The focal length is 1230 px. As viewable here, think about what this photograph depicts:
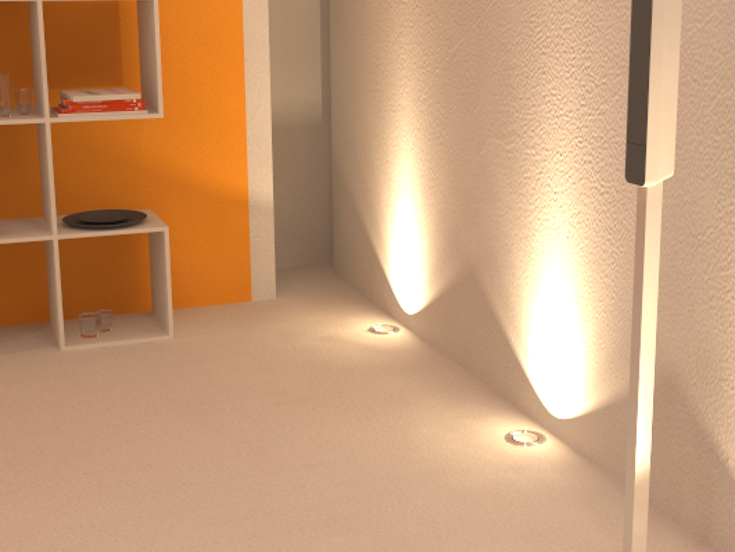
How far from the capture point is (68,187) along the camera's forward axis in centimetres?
462

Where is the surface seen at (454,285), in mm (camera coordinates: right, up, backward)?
(291, -30, -4119)

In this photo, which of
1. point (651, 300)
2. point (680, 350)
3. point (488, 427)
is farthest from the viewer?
point (488, 427)

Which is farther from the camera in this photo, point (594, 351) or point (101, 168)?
point (101, 168)

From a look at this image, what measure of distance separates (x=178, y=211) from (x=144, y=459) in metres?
1.58

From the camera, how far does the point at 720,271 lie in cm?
268

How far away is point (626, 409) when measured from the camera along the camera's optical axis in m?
3.13

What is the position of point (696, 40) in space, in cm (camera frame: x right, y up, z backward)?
(73, 52, -269)

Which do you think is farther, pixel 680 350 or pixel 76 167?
pixel 76 167

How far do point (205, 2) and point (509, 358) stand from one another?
1.87 m

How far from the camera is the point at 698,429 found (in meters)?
2.83

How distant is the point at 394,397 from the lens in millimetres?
3844

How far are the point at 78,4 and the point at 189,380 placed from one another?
1474 millimetres

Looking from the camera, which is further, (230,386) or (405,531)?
(230,386)

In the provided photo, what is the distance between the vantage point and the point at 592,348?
3.26 metres

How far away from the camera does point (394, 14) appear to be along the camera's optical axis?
4408 mm

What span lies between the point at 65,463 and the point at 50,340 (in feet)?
3.88

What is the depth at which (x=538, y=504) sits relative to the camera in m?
3.07

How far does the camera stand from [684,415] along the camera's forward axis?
287 centimetres

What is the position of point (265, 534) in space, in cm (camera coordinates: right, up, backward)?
(-24, -61, -294)

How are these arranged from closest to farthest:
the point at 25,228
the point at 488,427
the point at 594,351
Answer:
the point at 594,351 < the point at 488,427 < the point at 25,228

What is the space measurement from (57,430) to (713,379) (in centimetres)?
190

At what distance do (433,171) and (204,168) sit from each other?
3.38 ft
